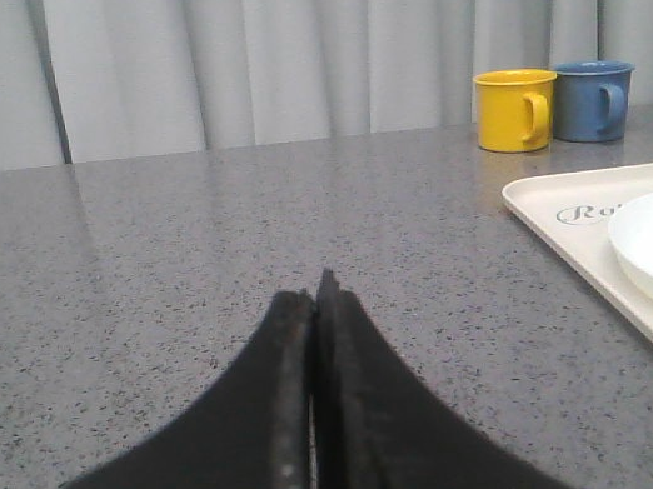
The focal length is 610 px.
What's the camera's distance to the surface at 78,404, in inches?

About 11.1 inches.

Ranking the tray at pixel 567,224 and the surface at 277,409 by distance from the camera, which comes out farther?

The tray at pixel 567,224.

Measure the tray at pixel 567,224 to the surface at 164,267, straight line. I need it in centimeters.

About 26.9 centimeters.

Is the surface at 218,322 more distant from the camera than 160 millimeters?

Yes.

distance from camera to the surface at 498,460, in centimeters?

About 6.9 centimeters.

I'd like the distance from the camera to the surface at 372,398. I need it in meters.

About 0.081 meters.

